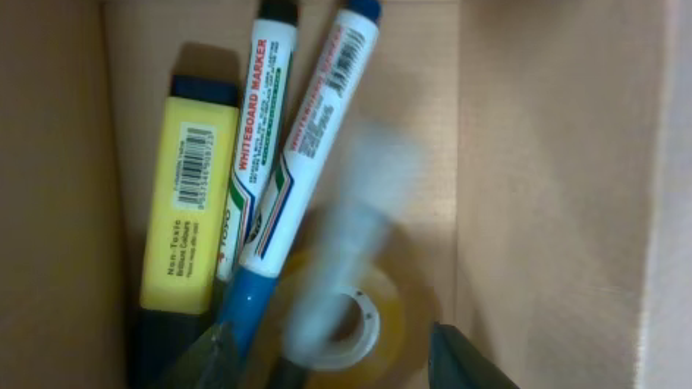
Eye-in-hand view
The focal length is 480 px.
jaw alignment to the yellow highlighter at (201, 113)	0.05 m to the left, 0.02 m up
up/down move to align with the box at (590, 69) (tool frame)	0.05 m up
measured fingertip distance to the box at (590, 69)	0.08 m
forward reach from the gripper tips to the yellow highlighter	0.08 m
